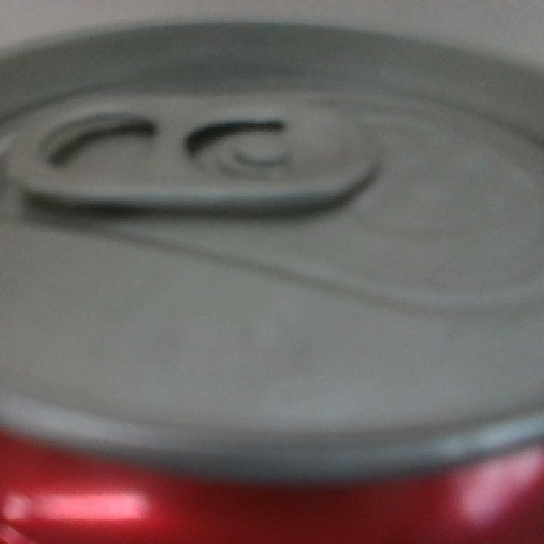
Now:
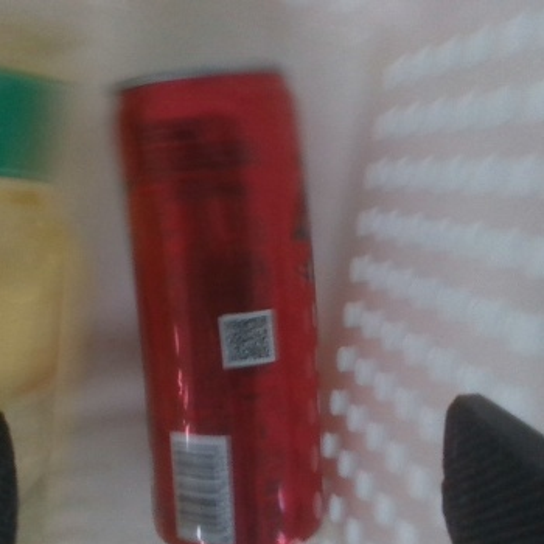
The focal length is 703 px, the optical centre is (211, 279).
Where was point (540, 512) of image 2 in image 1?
on the gripper
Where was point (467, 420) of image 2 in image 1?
on the gripper
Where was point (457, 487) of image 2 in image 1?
on the gripper
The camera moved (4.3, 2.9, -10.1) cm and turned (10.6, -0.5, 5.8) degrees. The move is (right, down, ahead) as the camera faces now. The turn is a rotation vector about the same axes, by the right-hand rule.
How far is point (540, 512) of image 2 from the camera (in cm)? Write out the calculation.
Same point in image 1: it moves with the camera, so can't triangulate
Estimated depth ≈ 9.0 cm
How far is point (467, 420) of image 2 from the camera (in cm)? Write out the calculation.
Same point in image 1: it moves with the camera, so can't triangulate
Estimated depth ≈ 11.0 cm
